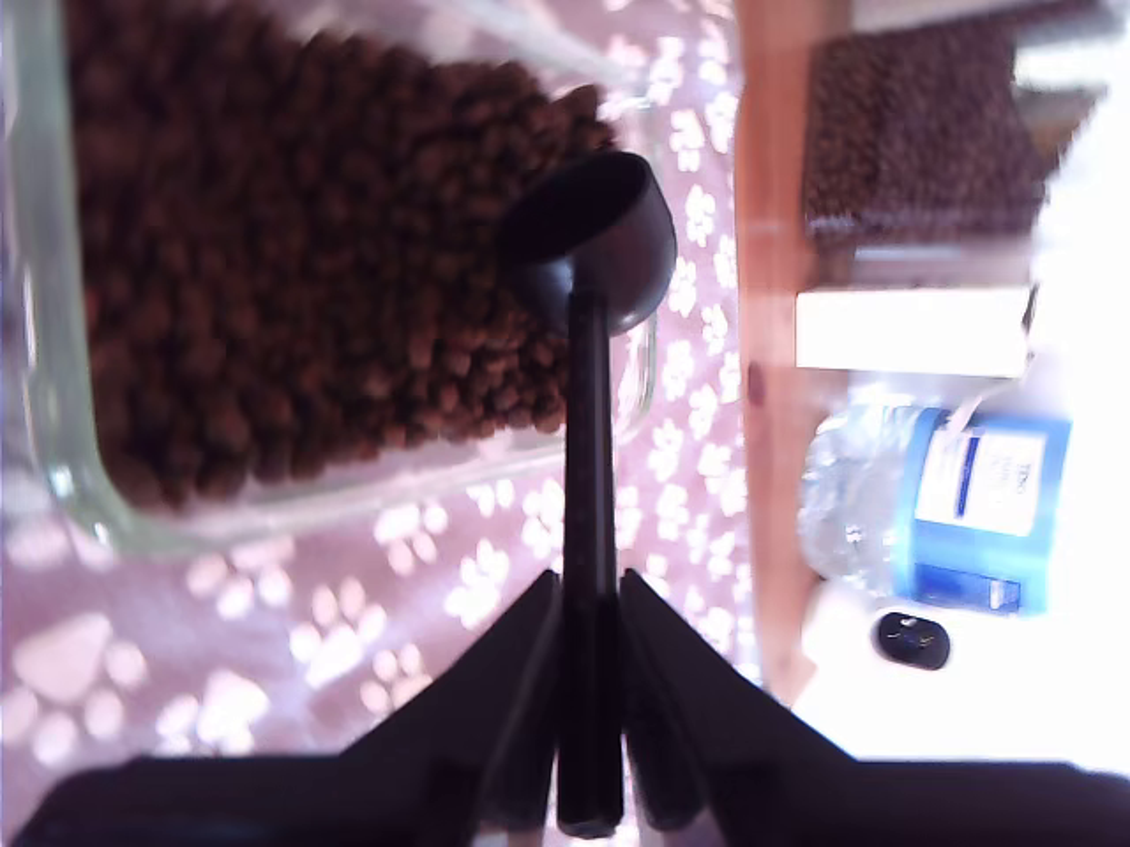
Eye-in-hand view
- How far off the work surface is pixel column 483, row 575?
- about 0.000 m
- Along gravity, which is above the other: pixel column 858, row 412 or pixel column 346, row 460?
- pixel column 346, row 460
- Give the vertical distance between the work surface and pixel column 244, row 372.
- about 0.042 m
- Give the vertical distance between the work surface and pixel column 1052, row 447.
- about 0.162 m
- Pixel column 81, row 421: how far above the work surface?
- about 0.061 m
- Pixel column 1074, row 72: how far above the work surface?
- about 0.154 m
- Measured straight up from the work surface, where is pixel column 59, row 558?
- about 0.000 m
